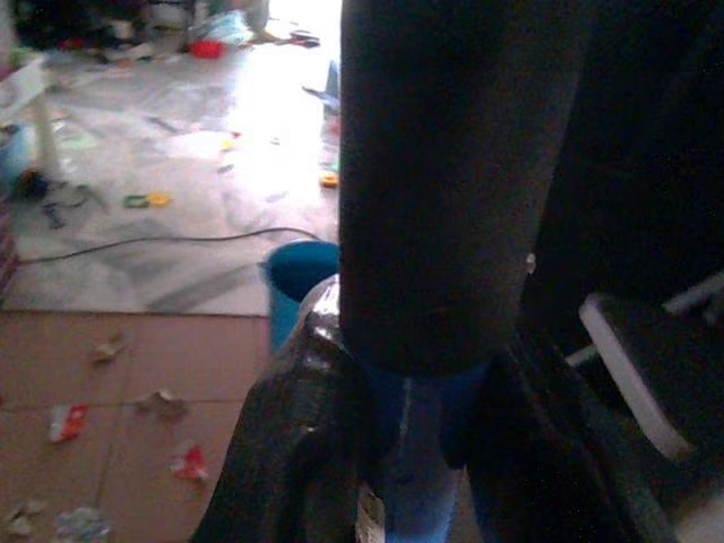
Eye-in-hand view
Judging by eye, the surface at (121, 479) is 0.83 meters from the camera.
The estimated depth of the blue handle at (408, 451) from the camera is 0.07 meters.
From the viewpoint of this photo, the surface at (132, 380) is 0.98 meters away.
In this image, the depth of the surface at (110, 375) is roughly 0.98 meters.
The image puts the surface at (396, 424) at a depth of 0.07 meters.
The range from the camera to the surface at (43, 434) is 0.86 meters.
